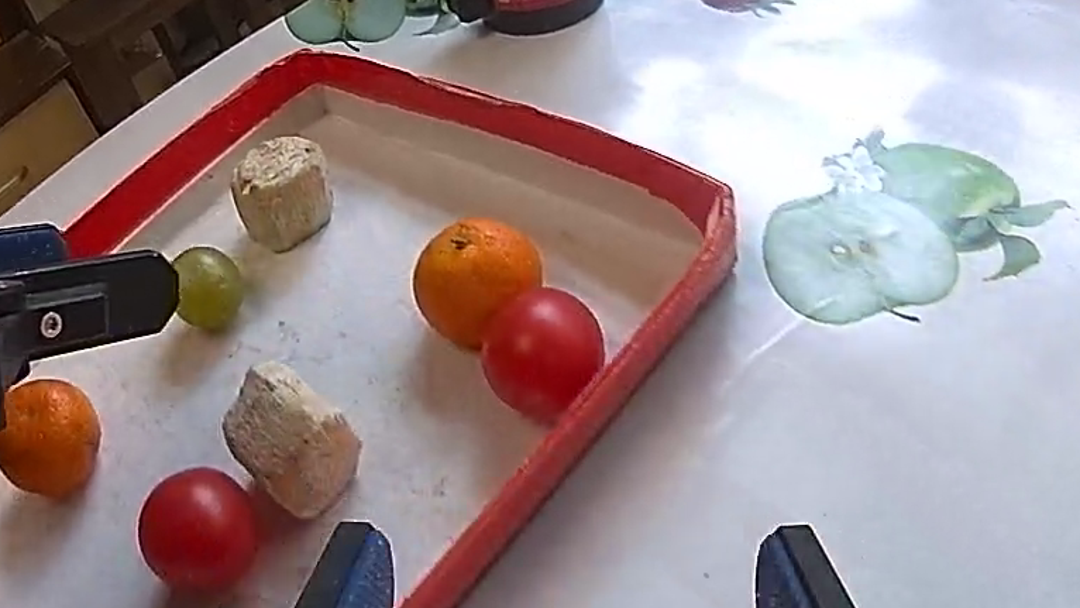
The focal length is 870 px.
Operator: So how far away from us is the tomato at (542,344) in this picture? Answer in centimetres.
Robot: 20.8
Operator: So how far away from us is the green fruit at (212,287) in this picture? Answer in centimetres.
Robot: 25.6
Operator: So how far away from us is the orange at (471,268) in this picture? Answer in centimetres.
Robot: 22.7
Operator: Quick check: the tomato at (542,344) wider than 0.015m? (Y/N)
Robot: Y
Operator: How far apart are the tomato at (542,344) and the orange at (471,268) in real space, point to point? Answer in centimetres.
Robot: 3.3
